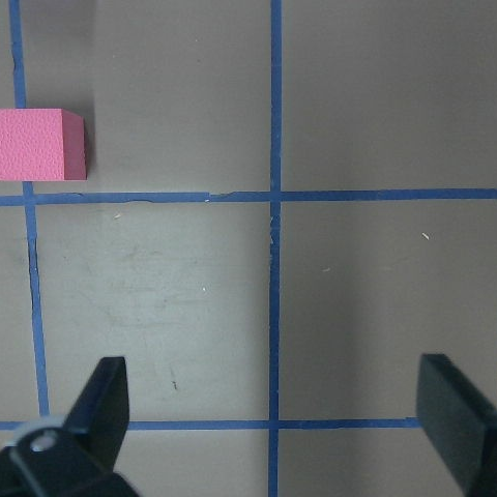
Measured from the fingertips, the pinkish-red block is 33.0 centimeters away.
